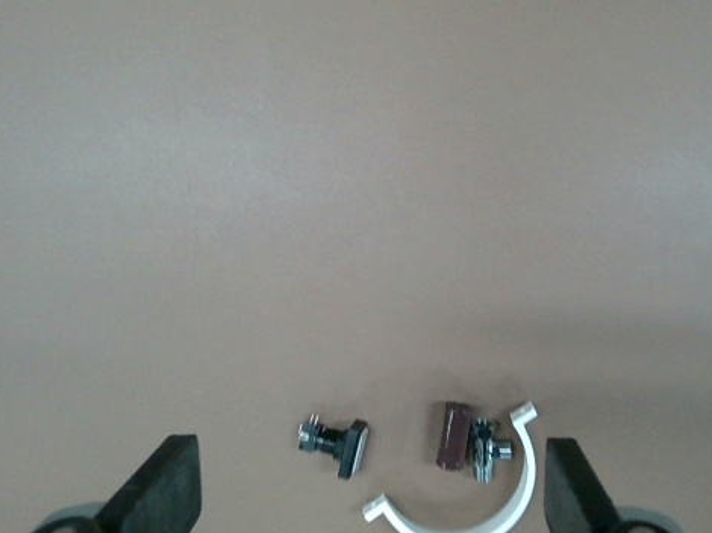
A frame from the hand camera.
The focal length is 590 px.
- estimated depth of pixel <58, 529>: 117 millimeters
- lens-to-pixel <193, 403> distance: 606 millimeters
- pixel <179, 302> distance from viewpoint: 600 millimeters
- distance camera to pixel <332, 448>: 582 millimeters
